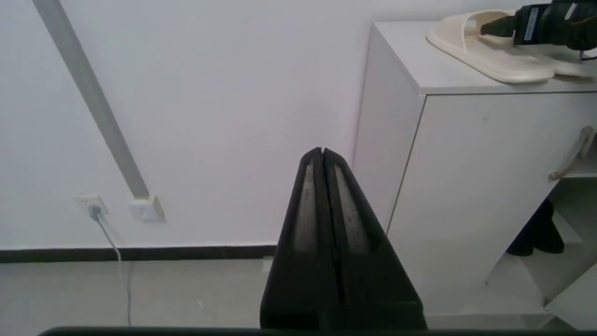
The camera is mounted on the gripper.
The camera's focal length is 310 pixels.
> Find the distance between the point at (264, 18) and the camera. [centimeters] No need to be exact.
49
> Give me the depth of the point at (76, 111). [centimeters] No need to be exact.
59
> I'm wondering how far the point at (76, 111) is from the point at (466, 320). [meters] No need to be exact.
0.99
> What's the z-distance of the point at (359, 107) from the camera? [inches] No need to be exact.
24
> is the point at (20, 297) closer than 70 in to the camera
yes
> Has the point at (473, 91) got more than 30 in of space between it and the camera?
no
